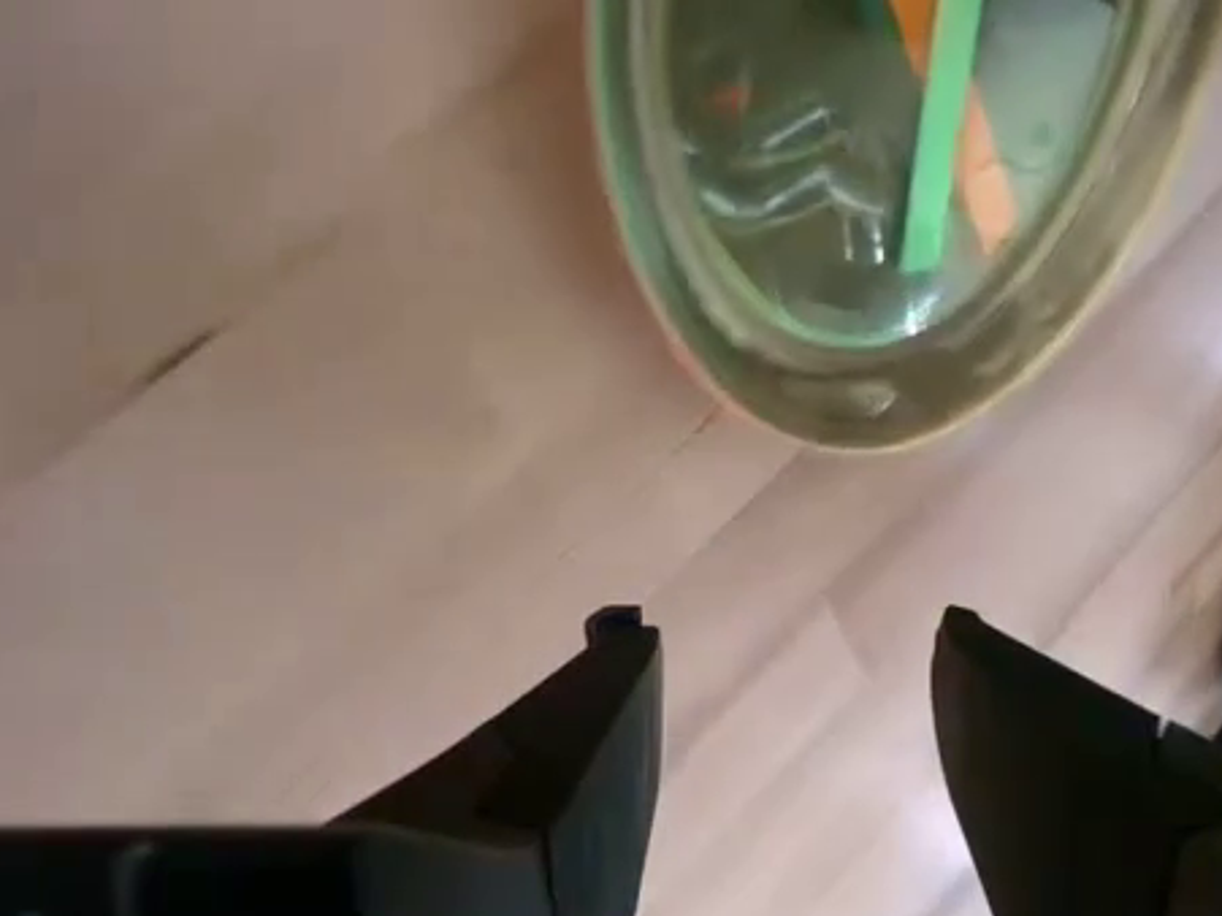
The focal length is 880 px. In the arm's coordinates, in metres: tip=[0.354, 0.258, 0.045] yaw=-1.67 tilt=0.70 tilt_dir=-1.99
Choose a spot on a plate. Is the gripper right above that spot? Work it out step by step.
Plate: at (881, 191)
Going straight down, the gripper lands at: (574, 458)
Gap right in the picture ≈ 0.063 m
Gap up in the picture ≈ 0.036 m
Picture right, in the arm's axes = (cos(yaw), sin(yaw)) = (cos(-1.67), sin(-1.67)) = (-0.099, -0.995)
Picture up, in the arm's axes = (-sin(yaw), cos(yaw)) = (0.995, -0.099)
Move = gap right × picture right + gap up × picture up = 0.063 × (-0.099, -0.995) + 0.036 × (0.995, -0.099) = (0.030, -0.066) m
New position = tip + move = (0.354, 0.258) + (0.030, -0.066) = (0.384, 0.192) m
Distance to move = √(0.030² + (-0.066)²) = 0.072 m
Lined up (within 0.02 m)? 0.072 ≥ 0.02, so no
